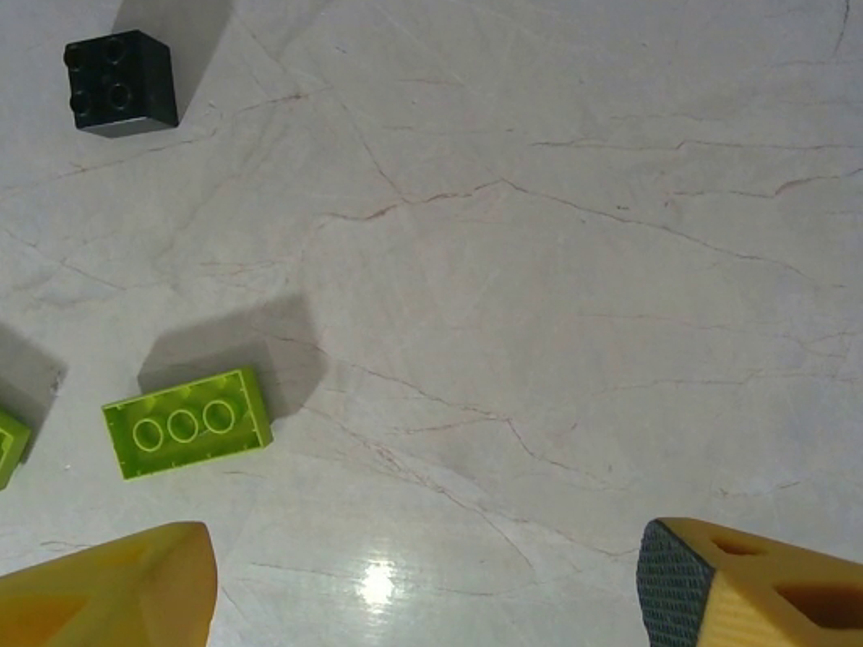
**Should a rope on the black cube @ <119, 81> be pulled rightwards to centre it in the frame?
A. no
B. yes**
B. yes

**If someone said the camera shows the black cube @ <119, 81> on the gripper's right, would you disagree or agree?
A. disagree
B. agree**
A. disagree

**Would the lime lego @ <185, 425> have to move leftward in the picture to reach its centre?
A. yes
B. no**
B. no

